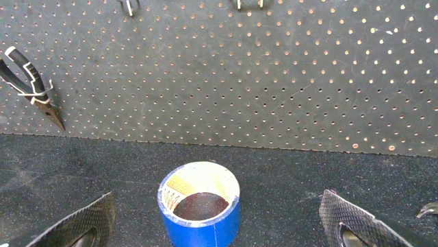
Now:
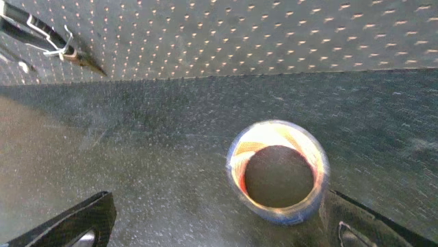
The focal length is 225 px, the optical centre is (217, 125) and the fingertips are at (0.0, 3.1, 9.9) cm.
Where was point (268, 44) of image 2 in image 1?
[208, 118]
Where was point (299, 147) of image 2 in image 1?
[223, 191]
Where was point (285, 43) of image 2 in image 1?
[220, 119]
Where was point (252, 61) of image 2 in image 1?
[195, 131]
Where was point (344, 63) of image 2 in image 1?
[261, 140]
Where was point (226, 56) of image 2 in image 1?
[176, 125]
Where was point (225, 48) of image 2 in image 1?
[176, 117]
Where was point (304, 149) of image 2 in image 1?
[225, 188]
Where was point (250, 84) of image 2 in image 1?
[191, 150]
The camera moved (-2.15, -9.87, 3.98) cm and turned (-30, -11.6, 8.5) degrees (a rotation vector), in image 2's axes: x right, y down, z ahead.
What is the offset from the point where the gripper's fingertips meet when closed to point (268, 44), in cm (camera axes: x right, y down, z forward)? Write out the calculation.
Same point in image 1: (208, 118)
Lens distortion: small
With the camera's turn undone = (208, 118) rotated by (30, 11.6, -8.5) degrees = (246, -17)
Shift in y = -17 - 44 = -61 px
Pixels from centre = -17 - 125 = -142 px
Depth = (focal length * move down - pixels from centre * move ahead) / shift = (225 * (-9.87) - (-142) * 3.98) / (-61) = (-2220.75 - (-565.16)) / (-61) = -1655.59 / (-61) = 27.1 cm
Right of the camera = (x - centre x) * depth / focal length = (268 - 217) * 27.1 / 225 = 6.1 cm
Down from the camera = (y - centre y) * depth / focal length = (44 - 125) * 27.1 / 225 = -9.8 cm
From the fingertips = (right, down, depth) - fingertips = (6.1, -9.8, 27.1) - (0.0, 3.1, 9.9) = (6.1, -12.9, 17.2) cm
Is that point where the fingertips would close? no
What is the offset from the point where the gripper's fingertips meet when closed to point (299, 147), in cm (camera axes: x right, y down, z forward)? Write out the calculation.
Same point in image 1: (223, 191)
Lens distortion: small
With the camera's turn undone = (223, 191) rotated by (30, 11.6, -8.5) degrees = (271, 65)
Shift in y = 65 - 147 = -82 px
Pixels from centre = 65 - 125 = -60 px
Depth = (focal length * move down - pixels from centre * move ahead) / shift = (225 * (-9.87) - (-60) * 3.98) / (-82) = (-2220.75 - (-238.8)) / (-82) = -1981.95 / (-82) = 24.2 cm
Right of the camera = (x - centre x) * depth / focal length = (299 - 217) * 24.2 / 225 = 8.8 cm
Down from the camera = (y - centre y) * depth / focal length = (147 - 125) * 24.2 / 225 = 2.4 cm
From the fingertips = (right, down, depth) - fingertips = (8.8, 2.4, 24.2) - (0.0, 3.1, 9.9) = (8.8, -0.7, 14.3) cm
Is that point where the fingertips would close? no
